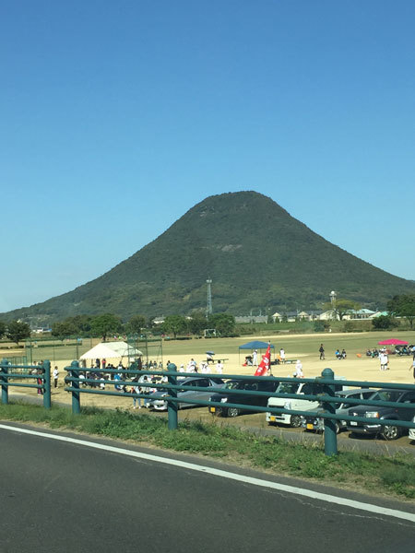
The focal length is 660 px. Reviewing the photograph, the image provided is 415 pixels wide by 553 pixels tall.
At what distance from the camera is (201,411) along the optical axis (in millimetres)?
18750

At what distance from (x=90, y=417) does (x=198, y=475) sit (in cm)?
448

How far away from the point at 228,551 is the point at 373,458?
3469 millimetres

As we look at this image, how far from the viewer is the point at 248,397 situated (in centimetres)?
1973

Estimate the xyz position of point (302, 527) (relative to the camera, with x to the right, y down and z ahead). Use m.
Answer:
(0.79, 2.09, 5.46)

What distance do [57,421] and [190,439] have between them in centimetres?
345

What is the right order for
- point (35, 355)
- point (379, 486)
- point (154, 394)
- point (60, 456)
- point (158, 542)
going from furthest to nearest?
point (35, 355), point (154, 394), point (60, 456), point (379, 486), point (158, 542)

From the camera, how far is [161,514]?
5.94 m

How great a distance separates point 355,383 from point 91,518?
10.9 ft

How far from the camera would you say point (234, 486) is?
271 inches

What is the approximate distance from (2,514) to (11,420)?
7.00m

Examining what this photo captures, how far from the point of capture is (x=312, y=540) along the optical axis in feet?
16.9

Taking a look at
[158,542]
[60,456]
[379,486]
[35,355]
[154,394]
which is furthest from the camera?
[35,355]

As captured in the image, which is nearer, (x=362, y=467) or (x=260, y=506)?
(x=260, y=506)

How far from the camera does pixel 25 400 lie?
16.8 meters

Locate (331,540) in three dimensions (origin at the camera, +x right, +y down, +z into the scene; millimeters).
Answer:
(969, 2065, 5145)

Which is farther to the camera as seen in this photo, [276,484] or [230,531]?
[276,484]

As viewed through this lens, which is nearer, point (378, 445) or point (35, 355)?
point (378, 445)

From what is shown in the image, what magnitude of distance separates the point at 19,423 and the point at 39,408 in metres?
1.10

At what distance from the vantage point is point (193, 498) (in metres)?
6.45

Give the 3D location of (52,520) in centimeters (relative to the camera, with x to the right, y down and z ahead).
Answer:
(-139, 218, 588)

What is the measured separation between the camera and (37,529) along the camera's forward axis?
5.61 m

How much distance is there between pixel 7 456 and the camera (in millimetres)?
8922
